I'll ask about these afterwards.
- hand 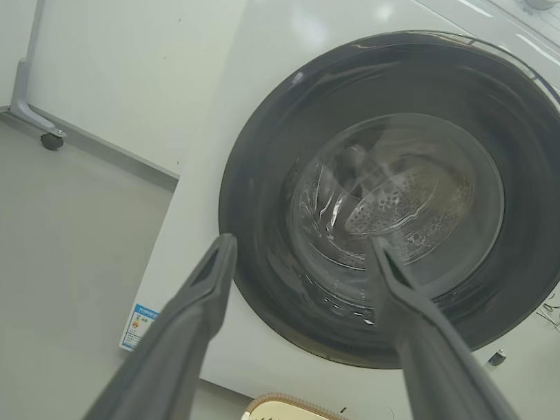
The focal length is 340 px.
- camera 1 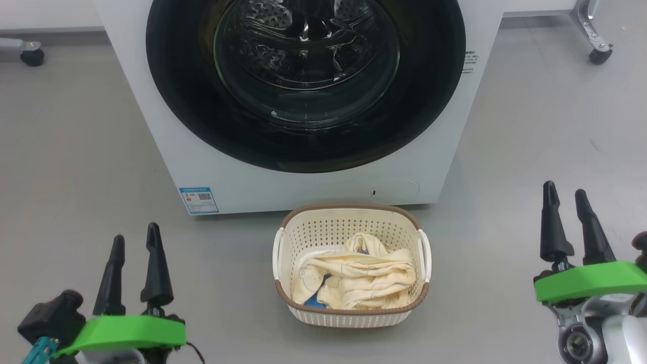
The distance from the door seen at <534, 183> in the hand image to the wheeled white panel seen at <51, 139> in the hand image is 126.6 cm.
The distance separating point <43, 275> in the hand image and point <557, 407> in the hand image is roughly 165.5 cm.
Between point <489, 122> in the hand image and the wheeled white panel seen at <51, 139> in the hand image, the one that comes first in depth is point <489, 122> in the hand image.
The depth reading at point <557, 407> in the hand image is 117.1 cm.
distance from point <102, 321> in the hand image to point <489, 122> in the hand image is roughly 74.1 cm
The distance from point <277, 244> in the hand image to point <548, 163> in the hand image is 36.6 cm.
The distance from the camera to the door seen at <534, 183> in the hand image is 41.5 cm.
